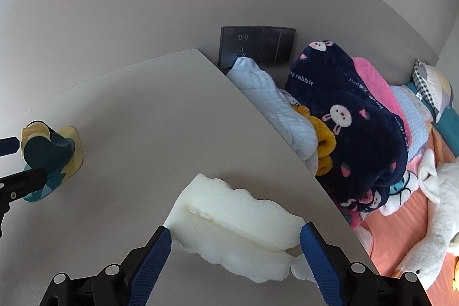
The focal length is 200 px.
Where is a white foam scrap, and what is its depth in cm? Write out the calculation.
Pixel: (236, 227)
Opposite edges: (229, 271), (260, 199)
Size in the image = sqrt((260 - 229)**2 + (271 - 199)**2) = 78 px
Actual size ~ 4.8 cm
Distance = focal length * actual size / size in the image = 200 * 4.8 / 78 = 12.3 cm
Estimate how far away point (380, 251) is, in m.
0.424
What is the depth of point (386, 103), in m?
0.305
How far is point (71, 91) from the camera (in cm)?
21.4
